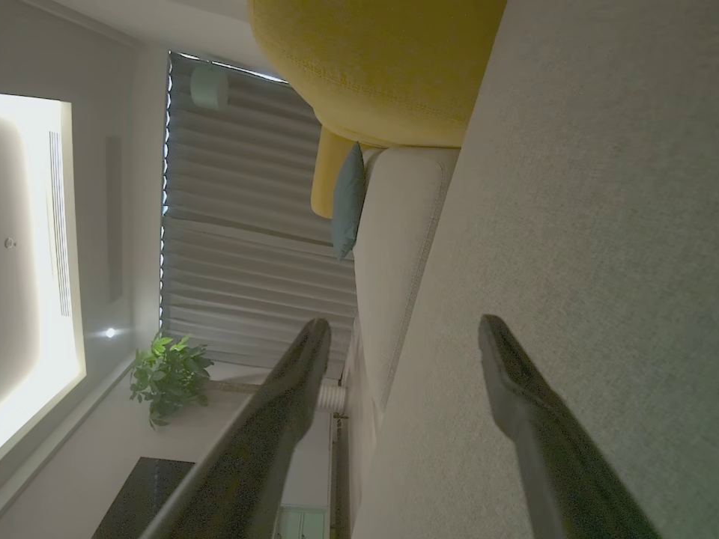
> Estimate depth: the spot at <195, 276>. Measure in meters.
4.042 m.
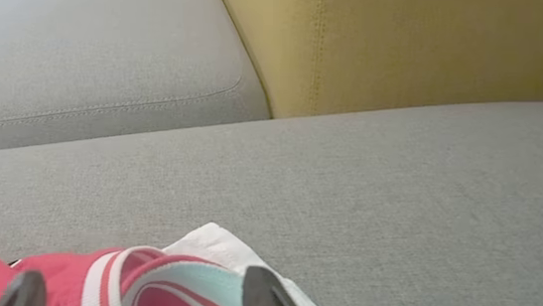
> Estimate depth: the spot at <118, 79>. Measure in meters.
0.622 m.
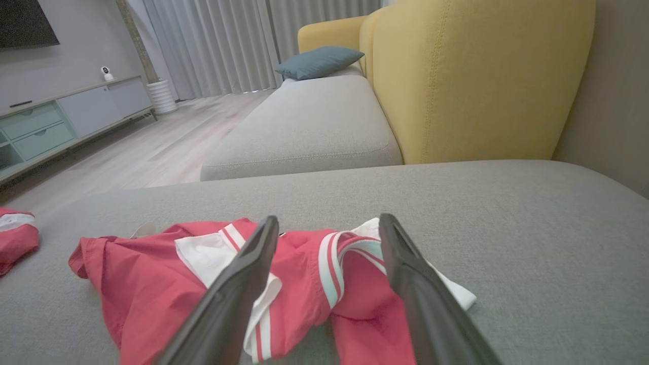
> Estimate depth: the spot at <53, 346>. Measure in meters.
0.236 m.
